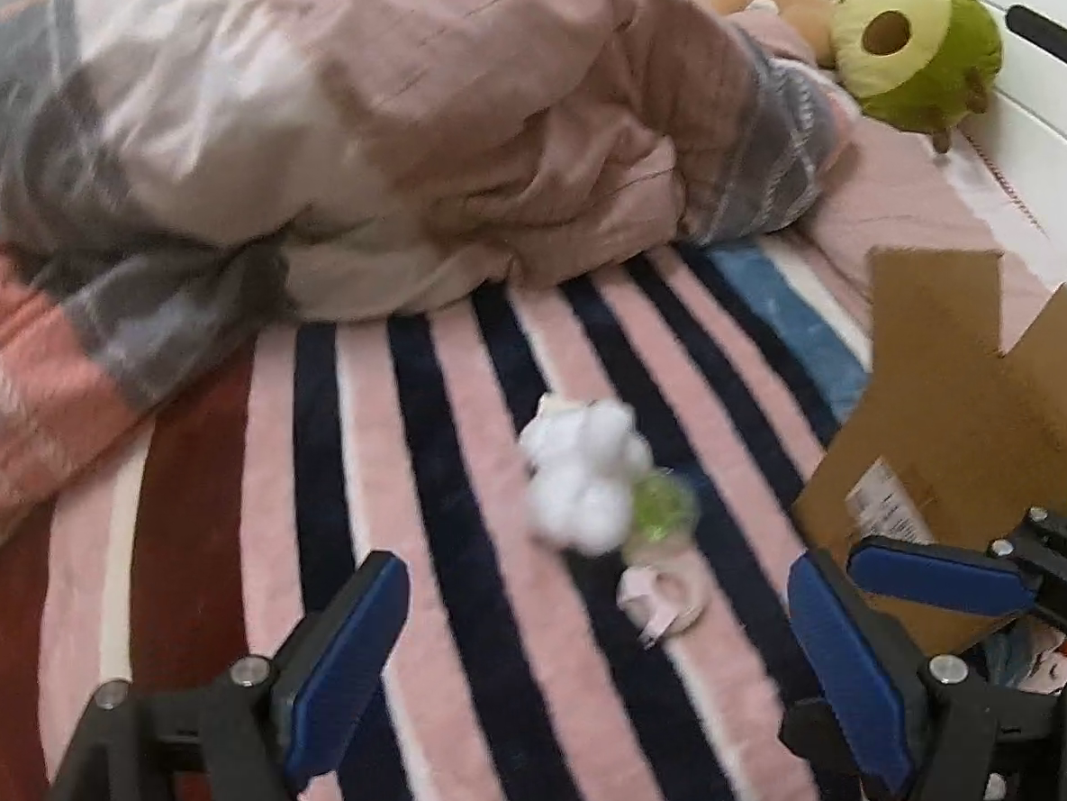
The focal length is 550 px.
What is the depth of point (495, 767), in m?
0.20
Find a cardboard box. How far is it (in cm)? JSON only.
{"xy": [963, 432], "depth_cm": 19.6}
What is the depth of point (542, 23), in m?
0.29
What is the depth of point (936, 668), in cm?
6.9
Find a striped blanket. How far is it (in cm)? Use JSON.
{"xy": [554, 790], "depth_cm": 20.1}
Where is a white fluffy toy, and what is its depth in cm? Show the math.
Pixel: (589, 457)
Edge pixels: (577, 551), (590, 404)
Size in the image = sqrt((590 - 577)**2 + (551 - 404)**2) = 148 px
Real size ~ 7.0 cm
Distance = focal length * real size / size in the image = 550 * 7.0 / 148 = 26.0 cm
